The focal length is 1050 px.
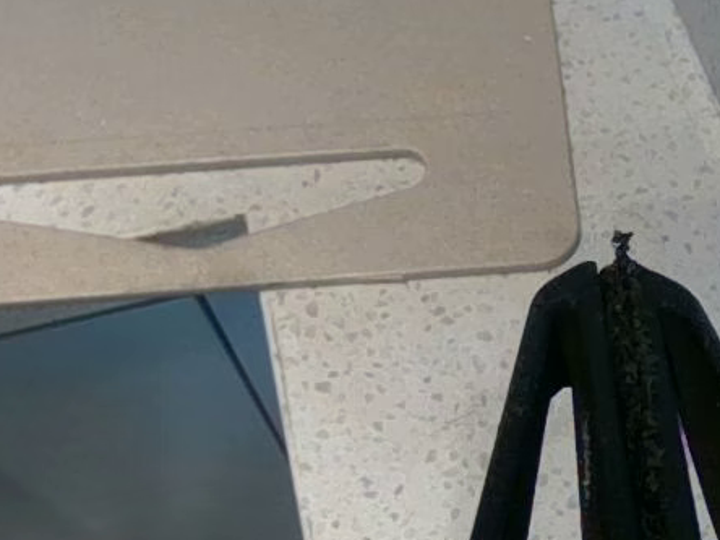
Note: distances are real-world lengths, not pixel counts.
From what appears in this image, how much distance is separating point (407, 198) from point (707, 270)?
0.103m

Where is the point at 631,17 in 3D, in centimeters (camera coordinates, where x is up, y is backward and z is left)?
(9.5, -38.4, -10.1)

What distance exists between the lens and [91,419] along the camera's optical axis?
50.0 centimetres

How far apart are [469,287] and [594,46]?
0.360 feet

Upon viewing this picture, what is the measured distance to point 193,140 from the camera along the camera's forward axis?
37.7 centimetres

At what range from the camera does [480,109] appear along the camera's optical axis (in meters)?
0.369

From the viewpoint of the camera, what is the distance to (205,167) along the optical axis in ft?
1.224

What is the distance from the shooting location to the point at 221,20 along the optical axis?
40.2 cm

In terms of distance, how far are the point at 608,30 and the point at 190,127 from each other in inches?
6.12

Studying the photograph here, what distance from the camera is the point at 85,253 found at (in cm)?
36.1

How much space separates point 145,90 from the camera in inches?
15.35

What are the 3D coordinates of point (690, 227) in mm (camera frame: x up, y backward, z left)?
(14, -340, -111)

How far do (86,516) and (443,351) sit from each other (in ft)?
1.182

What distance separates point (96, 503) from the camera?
59.9cm

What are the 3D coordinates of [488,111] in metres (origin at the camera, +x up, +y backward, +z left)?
(0.056, -0.368, -0.046)

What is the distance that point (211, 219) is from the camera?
1.196 feet

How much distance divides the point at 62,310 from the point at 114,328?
0.067 metres
